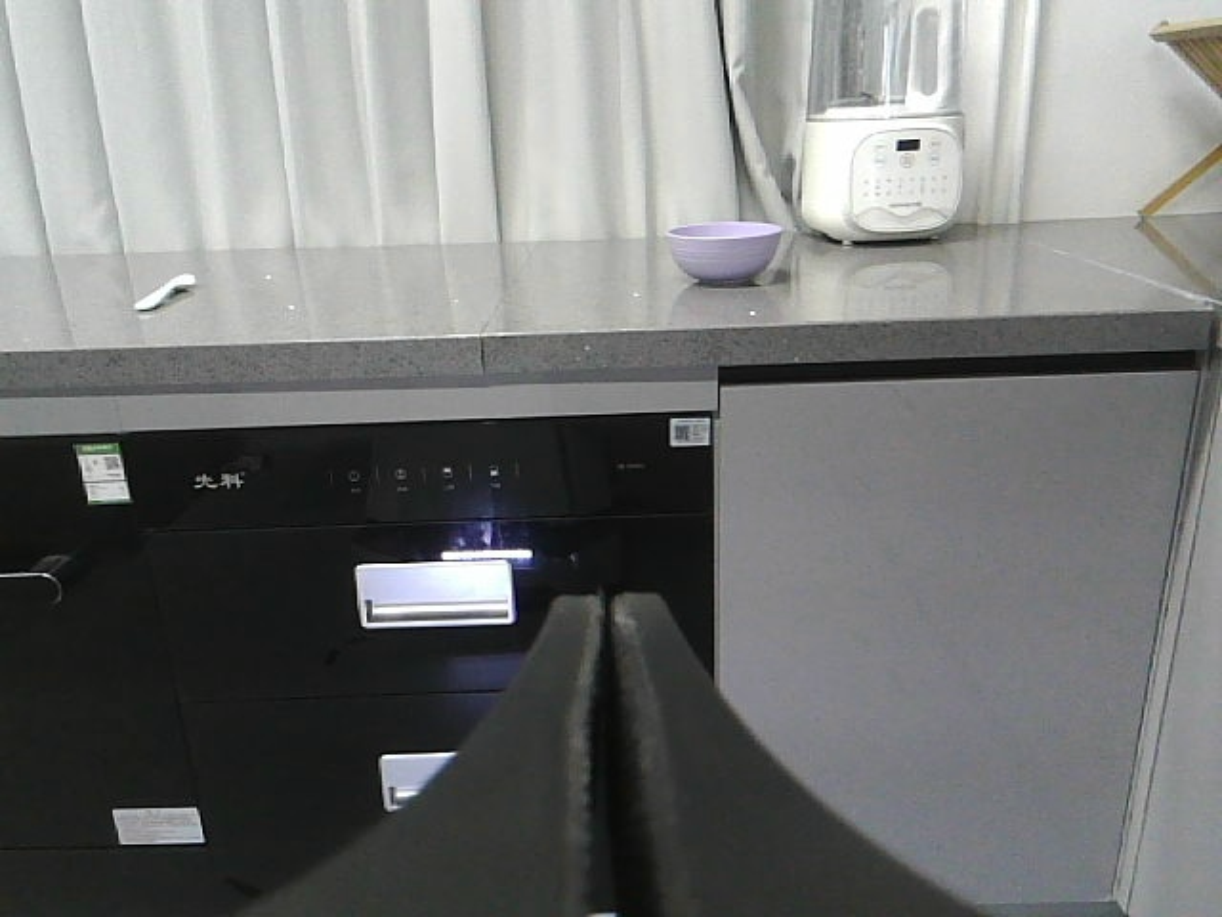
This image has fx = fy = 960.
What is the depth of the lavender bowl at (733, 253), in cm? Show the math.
Real size ≈ 11.3 cm
Opposite edges: (673, 253), (774, 253)
Apparent size = 774 - 673 = 101 px
Distance = focal length * real size / apparent size = 960 * 11.3 / 101 = 107.4 cm
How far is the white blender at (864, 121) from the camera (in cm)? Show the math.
Real size ≈ 20.6 cm
Opposite edges: (806, 121), (963, 121)
Apparent size = 963 - 806 = 157 px
Distance = focal length * real size / apparent size = 960 * 20.6 / 157 = 126.0 cm
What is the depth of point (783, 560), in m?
0.999
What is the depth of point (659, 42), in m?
1.447
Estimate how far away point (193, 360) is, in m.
0.919
